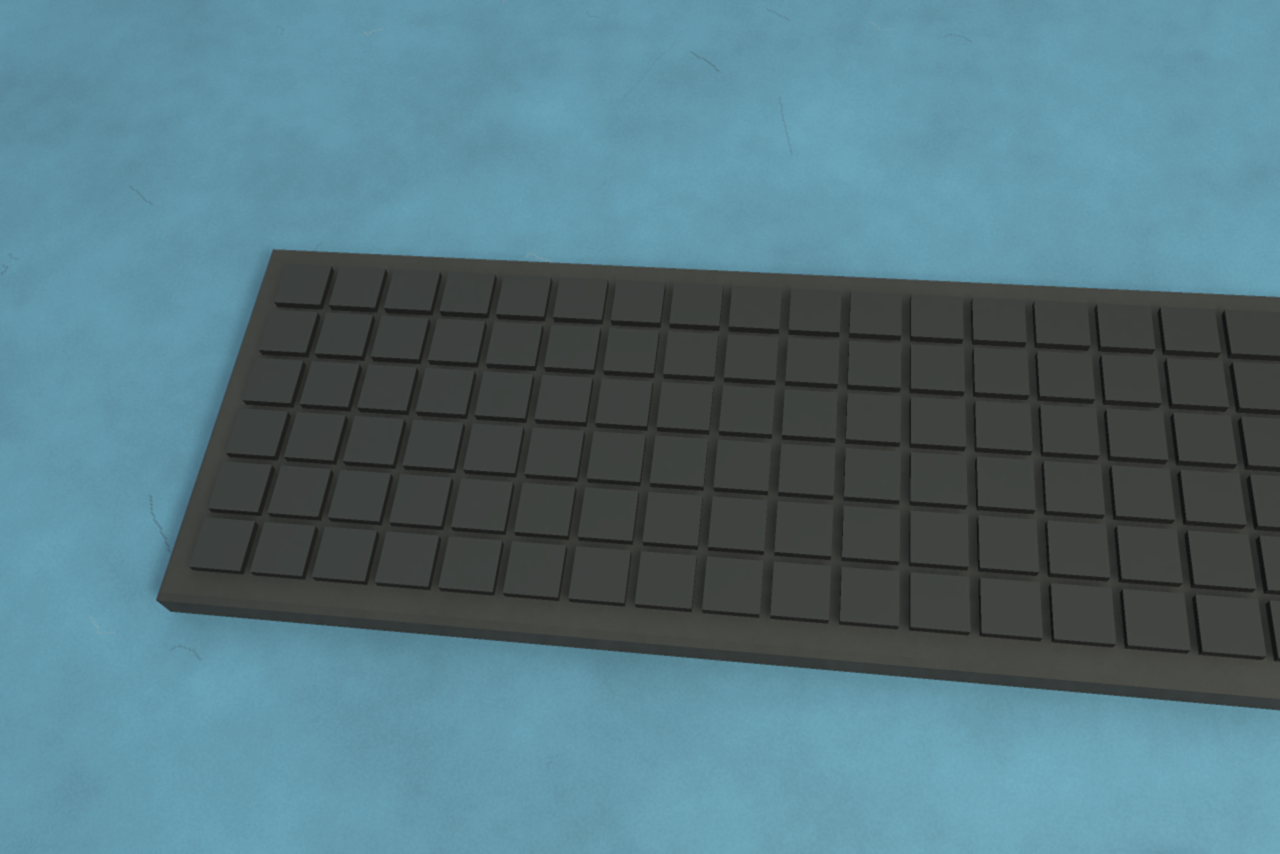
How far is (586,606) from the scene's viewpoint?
0.326 meters

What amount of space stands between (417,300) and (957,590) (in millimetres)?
194

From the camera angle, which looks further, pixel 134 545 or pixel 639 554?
pixel 134 545

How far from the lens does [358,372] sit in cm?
36.8

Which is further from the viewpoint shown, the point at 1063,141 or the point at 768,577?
the point at 1063,141

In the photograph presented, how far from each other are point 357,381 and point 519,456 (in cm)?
6.1

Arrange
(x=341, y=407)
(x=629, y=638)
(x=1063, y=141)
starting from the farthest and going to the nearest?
(x=1063, y=141) > (x=341, y=407) > (x=629, y=638)

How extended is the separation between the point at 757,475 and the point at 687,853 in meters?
0.107

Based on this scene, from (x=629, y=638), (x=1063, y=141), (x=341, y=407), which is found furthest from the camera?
(x=1063, y=141)

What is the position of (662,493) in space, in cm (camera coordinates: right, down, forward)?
(0.7, 2.0, 33.8)

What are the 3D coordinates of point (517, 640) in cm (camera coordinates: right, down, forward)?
(-3.6, 6.2, 33.3)

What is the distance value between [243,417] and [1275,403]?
12.33 inches

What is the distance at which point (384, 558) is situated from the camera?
334mm

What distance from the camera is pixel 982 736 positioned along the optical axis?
0.313 meters

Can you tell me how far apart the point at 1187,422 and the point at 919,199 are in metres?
0.122

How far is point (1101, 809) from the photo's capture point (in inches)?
11.89

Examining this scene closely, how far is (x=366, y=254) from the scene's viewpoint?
0.394 meters

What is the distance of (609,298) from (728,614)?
11.6 centimetres

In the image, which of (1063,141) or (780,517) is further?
(1063,141)

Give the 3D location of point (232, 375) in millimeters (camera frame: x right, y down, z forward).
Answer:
(-133, -17, 374)

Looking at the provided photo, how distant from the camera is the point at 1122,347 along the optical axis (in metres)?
0.350

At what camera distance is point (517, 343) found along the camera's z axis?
0.367 metres

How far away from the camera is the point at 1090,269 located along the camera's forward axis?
0.385 metres
